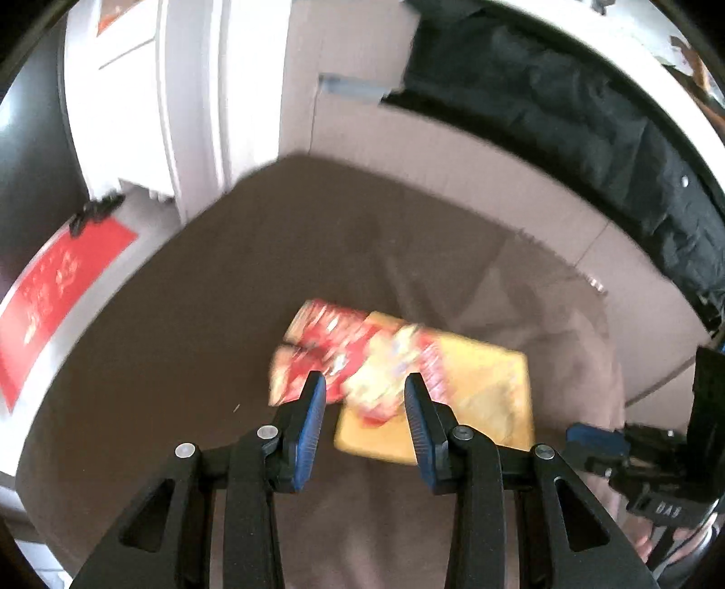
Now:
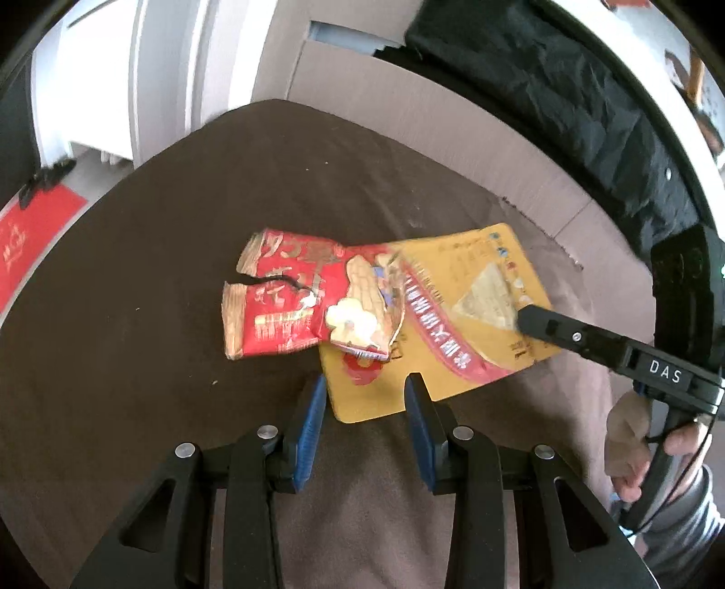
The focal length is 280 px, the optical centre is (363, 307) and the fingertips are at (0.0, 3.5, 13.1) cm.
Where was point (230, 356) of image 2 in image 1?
[271, 405]
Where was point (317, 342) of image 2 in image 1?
[338, 399]
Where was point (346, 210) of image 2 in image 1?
[358, 271]
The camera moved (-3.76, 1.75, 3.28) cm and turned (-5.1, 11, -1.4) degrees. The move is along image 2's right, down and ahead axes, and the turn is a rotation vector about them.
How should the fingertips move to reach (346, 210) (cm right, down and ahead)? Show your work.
Match in image 1: (358, 271)
Lens distortion: small
With the camera's turn undone = (358, 271) rotated by (5.1, -11, 1.4) degrees = (304, 243)
Shift in x = 304 - 346 = -42 px
Pixels from centre = 304 - 363 = -59 px
Depth = (focal length × move right - pixels from centre × move ahead) / shift = (280 × (-3.76) - (-59) × 3.28) / (-42) = (-1052.8 - (-193.52)) / (-42) = -859.28 / (-42) = 20.5 cm
Right of the camera ≈ -1.3 cm
Down from the camera ≈ -7.3 cm
Offset = (right, down, depth) - fingertips = (-1.3, -7.3, 20.5) - (0.0, 3.5, 13.1) = (-1.3, -10.8, 7.4) cm
Would the fingertips close on that exact spot? no
